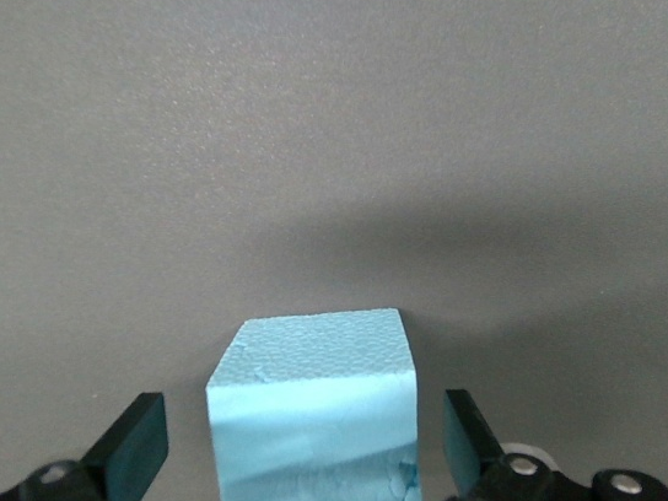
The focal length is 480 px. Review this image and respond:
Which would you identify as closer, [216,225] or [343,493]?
[343,493]

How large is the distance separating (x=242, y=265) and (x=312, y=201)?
37 mm

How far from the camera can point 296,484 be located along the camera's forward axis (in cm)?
12.9

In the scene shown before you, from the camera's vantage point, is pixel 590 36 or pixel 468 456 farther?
pixel 590 36

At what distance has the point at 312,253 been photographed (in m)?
0.18

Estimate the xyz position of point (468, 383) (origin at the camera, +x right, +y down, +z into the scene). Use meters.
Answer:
(0.052, 0.052, 0.186)

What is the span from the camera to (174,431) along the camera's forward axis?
7.70 inches

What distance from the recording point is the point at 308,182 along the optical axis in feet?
0.58

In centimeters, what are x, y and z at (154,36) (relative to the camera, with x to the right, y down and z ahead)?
(-6.6, -7.9, 17.3)

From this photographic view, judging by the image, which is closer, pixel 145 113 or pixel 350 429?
pixel 350 429

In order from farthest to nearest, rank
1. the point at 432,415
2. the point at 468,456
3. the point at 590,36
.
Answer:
the point at 432,415, the point at 590,36, the point at 468,456

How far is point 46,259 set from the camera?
18.8 cm

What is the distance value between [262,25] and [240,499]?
155 mm

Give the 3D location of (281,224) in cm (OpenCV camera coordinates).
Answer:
(-2.0, -1.0, 18.0)

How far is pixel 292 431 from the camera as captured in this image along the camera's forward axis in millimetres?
127

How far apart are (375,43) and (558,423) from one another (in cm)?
16.1

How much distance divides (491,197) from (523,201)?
0.01 meters

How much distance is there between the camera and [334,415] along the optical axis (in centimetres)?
12.6

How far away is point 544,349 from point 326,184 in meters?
0.10

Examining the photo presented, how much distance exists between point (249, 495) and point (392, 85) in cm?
14.0

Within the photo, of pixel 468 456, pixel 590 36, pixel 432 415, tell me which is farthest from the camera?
pixel 432 415

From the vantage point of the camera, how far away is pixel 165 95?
0.18 meters

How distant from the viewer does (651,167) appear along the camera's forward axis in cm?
17.0
